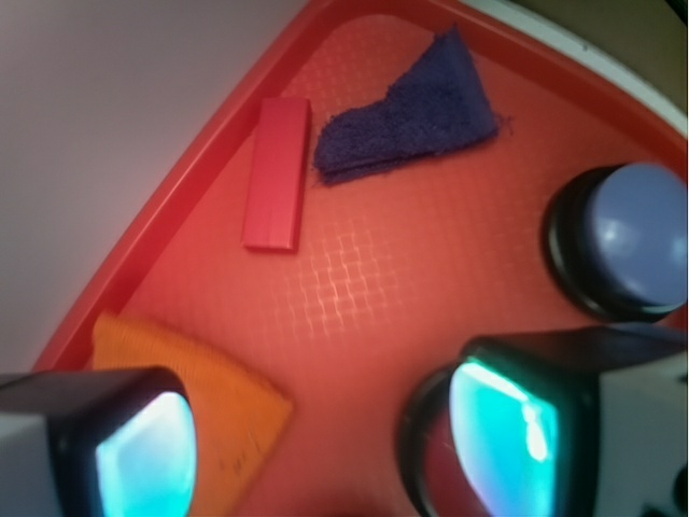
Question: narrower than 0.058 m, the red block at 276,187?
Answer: yes

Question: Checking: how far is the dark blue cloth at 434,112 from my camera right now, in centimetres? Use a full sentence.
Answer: The distance between the lens and the dark blue cloth at 434,112 is 19.6 cm.

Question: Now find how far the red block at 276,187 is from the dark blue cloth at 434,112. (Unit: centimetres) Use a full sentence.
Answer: The distance from the dark blue cloth at 434,112 to the red block at 276,187 is 9.8 cm.

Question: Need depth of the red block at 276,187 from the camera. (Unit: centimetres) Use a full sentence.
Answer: The red block at 276,187 has a depth from the camera of 19.4 cm.

